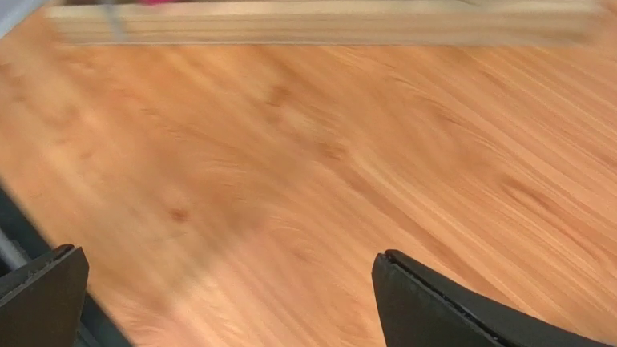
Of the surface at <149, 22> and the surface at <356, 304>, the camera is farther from the surface at <149, 22>.
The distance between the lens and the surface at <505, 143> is 54 cm.
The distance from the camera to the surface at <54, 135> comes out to 55 cm.
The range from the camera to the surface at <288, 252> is 50 cm.
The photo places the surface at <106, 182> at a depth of 53 cm.
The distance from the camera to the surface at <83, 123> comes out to 56 cm.
